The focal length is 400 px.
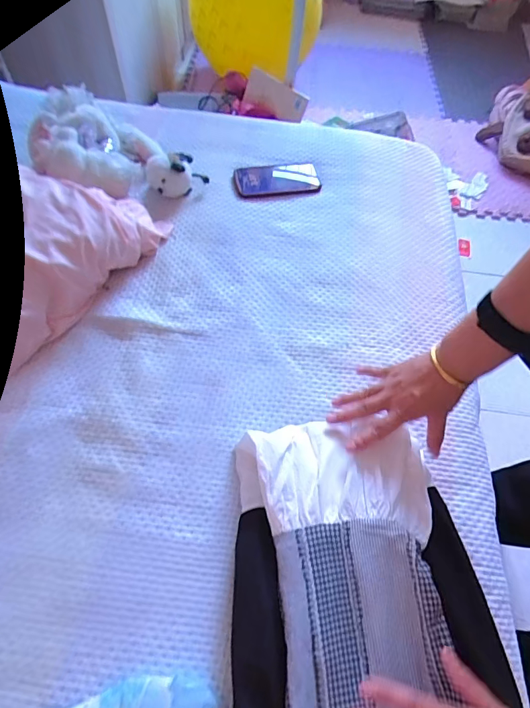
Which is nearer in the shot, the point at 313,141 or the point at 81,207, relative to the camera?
the point at 81,207

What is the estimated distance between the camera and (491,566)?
1.587ft

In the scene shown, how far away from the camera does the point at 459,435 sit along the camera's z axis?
560 millimetres

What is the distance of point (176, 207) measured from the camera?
30.85 inches

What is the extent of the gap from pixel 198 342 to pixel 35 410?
247 millimetres

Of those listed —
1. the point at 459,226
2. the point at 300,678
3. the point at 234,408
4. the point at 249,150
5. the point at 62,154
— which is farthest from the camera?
the point at 459,226

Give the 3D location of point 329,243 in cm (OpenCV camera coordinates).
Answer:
(11.9, -20.5, 73.8)

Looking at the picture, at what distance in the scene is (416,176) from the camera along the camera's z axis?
85.1 cm

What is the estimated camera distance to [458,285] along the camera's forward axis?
70.7 cm

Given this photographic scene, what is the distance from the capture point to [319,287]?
68.3 centimetres

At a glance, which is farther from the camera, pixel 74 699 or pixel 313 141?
pixel 313 141

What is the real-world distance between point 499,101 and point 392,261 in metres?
1.718

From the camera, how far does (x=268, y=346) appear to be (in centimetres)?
62.4

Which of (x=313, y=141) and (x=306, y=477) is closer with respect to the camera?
(x=306, y=477)

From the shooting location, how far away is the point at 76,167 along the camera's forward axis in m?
0.678

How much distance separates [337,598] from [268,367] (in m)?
0.309

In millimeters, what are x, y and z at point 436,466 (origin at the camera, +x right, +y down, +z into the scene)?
(231, 152, 535)

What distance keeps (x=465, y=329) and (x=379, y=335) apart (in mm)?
198

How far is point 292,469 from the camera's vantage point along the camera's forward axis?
1.589ft

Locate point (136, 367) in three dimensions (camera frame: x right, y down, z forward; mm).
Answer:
(-192, 21, 594)

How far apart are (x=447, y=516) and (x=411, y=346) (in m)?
0.256

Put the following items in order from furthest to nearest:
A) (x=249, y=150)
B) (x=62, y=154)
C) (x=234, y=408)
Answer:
(x=249, y=150) > (x=62, y=154) > (x=234, y=408)

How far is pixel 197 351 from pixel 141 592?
0.319 m
